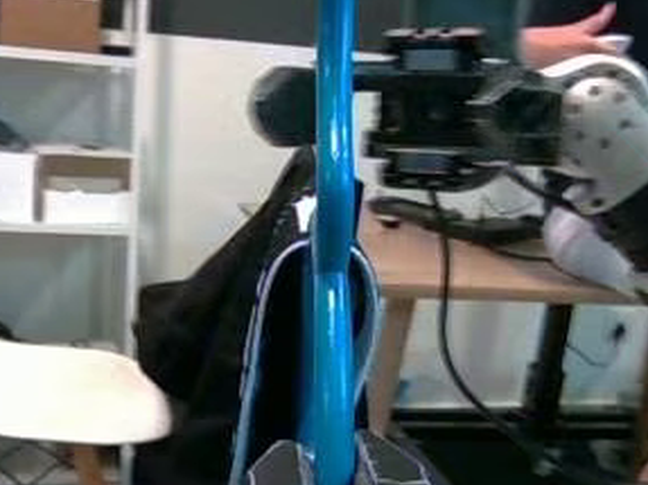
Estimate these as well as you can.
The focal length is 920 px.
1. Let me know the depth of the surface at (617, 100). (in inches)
15.9
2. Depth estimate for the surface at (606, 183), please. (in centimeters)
41.5
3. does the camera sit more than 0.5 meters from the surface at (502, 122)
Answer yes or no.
No.
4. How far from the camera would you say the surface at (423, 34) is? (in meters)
0.375
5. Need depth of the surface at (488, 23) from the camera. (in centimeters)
36.9
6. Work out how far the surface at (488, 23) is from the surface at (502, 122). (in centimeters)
3.8
